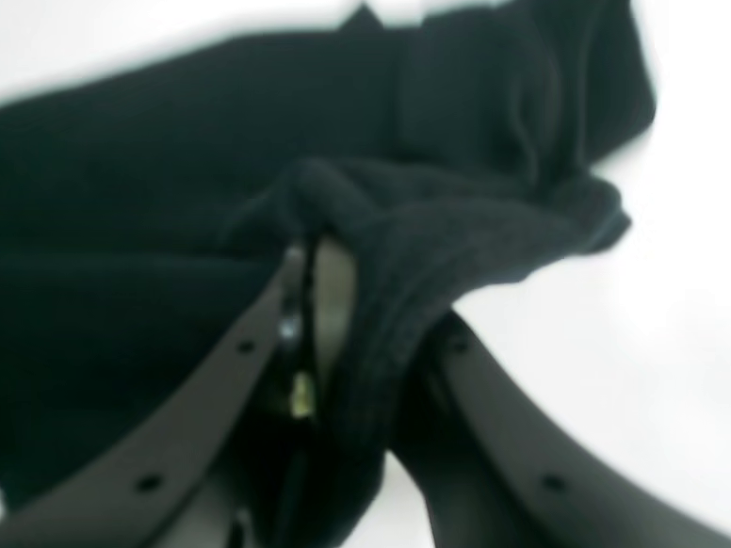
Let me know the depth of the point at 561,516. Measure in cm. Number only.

5

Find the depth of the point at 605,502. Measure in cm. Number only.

6

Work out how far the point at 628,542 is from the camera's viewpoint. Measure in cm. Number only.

5

